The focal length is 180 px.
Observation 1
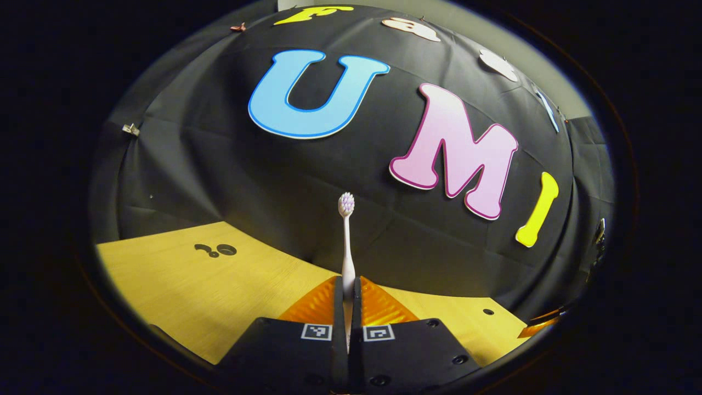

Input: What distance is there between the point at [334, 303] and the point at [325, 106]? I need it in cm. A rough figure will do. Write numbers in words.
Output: Thirty-nine centimetres
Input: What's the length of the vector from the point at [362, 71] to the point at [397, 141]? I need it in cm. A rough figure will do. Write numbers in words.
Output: Twenty-two centimetres
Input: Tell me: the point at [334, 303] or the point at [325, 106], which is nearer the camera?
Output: The point at [334, 303]
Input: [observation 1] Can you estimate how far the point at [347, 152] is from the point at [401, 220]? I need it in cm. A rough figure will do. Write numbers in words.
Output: Twenty-one centimetres
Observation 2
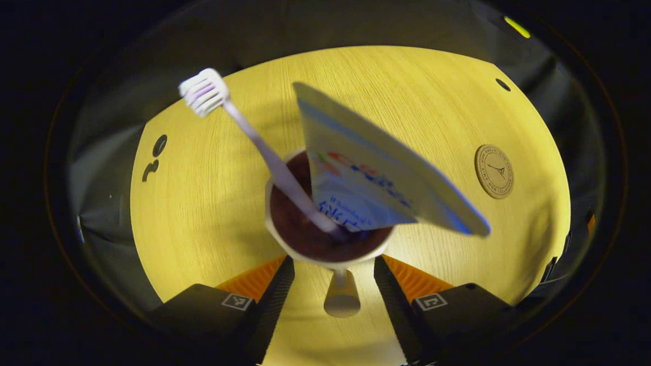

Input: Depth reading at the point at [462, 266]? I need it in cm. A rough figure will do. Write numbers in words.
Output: Fifteen centimetres
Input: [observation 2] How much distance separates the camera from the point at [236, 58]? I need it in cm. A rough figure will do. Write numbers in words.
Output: Twenty-one centimetres
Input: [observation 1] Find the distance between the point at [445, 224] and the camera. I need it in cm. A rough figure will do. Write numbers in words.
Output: Thirty-seven centimetres
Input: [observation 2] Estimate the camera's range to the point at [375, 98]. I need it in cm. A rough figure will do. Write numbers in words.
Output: Twenty-two centimetres
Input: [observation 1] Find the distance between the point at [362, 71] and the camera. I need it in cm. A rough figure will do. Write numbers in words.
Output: Thirty-one centimetres
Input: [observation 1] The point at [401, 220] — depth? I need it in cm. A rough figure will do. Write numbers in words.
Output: Thirty-eight centimetres
